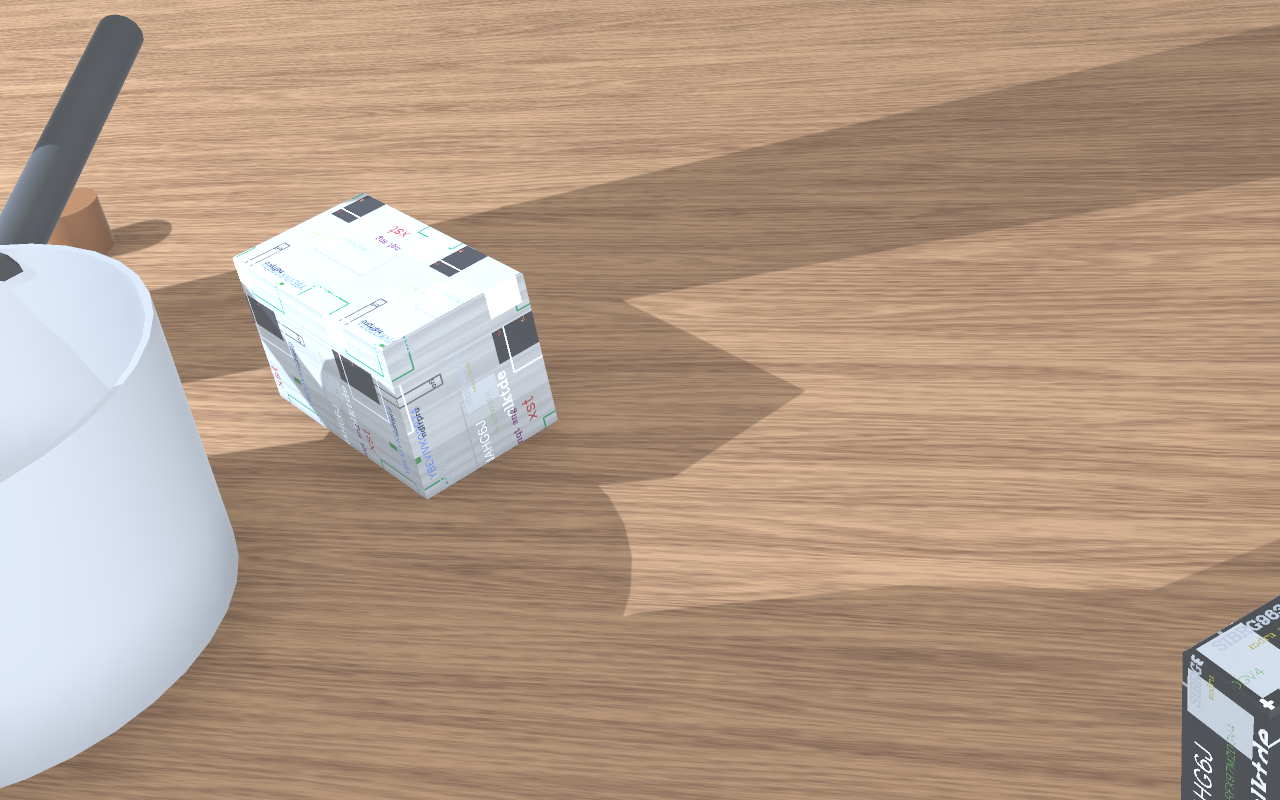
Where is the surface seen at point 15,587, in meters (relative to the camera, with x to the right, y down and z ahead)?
(-0.207, 0.062, 0.576)

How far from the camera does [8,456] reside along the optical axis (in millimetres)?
756

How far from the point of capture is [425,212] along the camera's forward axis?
0.919m

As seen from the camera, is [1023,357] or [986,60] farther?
[986,60]

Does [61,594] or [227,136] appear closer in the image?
[61,594]

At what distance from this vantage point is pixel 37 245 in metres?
0.698

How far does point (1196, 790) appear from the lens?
464 millimetres

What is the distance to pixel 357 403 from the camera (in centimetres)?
71.6

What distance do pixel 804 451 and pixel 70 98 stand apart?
36.5cm

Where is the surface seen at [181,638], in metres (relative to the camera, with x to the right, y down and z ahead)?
(-0.169, 0.088, 0.640)

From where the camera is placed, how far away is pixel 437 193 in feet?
3.068

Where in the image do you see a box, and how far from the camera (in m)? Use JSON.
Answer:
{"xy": [399, 340], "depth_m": 0.669}

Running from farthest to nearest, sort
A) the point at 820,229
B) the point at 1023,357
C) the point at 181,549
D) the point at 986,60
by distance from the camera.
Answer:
the point at 986,60 → the point at 820,229 → the point at 1023,357 → the point at 181,549

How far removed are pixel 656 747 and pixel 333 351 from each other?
23.1 centimetres

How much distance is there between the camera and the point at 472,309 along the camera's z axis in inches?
27.02

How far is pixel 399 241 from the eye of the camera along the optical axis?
2.413 ft

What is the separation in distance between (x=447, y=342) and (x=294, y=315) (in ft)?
0.262

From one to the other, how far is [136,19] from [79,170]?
0.532 m
